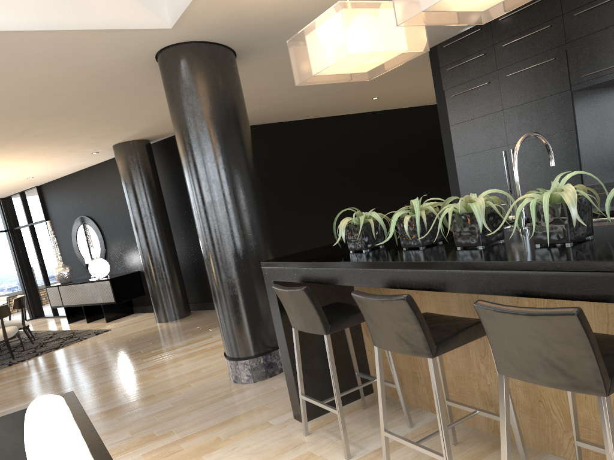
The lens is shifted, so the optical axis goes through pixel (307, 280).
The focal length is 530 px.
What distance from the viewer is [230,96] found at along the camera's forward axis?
14.0 feet

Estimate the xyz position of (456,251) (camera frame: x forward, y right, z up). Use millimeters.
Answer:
(2142, 605, 117)

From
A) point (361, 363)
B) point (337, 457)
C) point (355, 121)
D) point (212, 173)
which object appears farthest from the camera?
point (355, 121)

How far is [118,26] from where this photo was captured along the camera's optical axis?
11.5 ft

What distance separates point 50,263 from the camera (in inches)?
436

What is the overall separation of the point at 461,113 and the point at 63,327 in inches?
306

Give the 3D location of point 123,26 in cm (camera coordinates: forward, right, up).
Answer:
(352, -122, 169)

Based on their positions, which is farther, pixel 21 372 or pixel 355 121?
pixel 355 121

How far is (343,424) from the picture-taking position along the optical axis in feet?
9.24

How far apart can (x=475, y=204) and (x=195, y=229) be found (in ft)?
21.6

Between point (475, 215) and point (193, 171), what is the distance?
269cm

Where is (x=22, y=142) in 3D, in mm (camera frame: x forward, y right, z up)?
(6347, -3412, 1662)

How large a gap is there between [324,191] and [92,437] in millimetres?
7766

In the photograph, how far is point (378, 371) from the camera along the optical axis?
2436 millimetres

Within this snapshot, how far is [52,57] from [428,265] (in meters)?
3.25

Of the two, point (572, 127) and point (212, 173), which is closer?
point (212, 173)

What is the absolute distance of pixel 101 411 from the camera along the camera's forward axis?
4466 millimetres

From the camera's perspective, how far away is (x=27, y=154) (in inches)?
281

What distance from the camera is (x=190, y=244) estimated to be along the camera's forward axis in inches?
328

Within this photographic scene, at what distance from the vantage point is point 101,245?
9763 mm

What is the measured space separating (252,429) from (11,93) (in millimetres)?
3431

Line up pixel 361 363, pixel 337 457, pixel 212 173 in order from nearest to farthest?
pixel 337 457
pixel 361 363
pixel 212 173

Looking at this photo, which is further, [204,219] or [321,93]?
[321,93]
